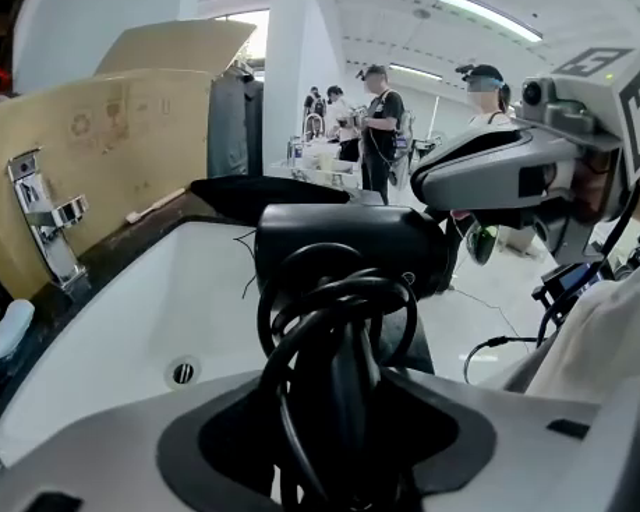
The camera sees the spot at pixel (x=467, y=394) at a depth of 2.5 inches.
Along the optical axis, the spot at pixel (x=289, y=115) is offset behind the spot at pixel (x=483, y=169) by 45.8 inches.
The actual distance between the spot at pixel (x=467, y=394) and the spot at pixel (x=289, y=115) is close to 62.0 inches.
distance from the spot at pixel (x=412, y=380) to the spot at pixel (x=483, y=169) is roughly 4.6 inches
